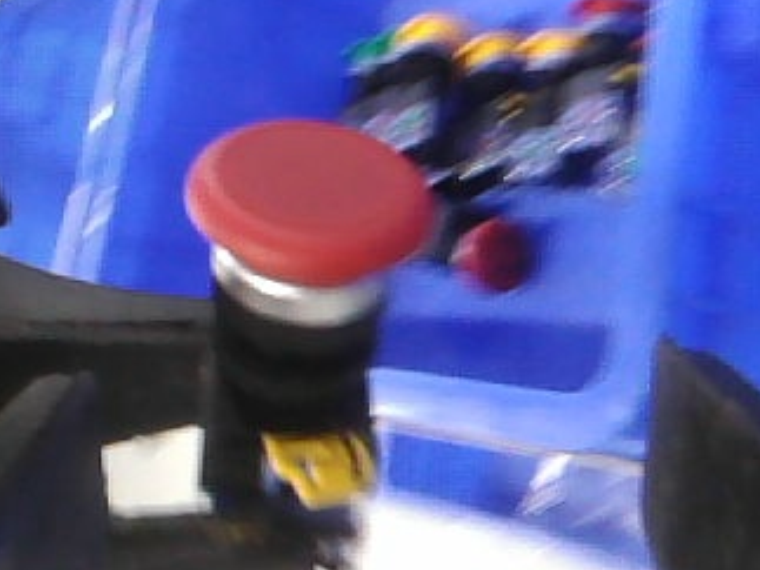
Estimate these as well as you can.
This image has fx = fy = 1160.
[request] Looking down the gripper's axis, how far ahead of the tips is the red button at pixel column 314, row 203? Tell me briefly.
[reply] About 2.3 inches.
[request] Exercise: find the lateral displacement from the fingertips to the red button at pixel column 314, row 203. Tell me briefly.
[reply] Best guess: 0.3 inches to the left.
